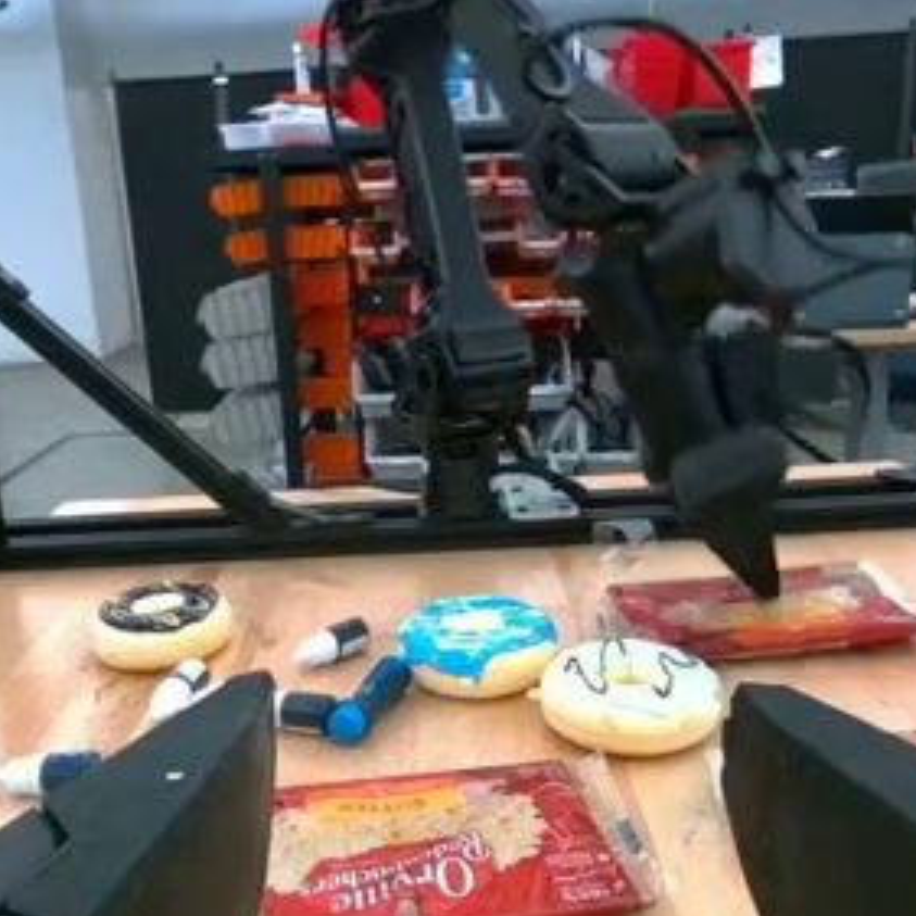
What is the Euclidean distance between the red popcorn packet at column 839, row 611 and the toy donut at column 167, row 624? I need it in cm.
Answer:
37.9 cm
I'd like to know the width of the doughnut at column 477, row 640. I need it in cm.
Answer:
7.7 cm
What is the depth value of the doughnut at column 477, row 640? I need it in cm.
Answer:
53.9 cm
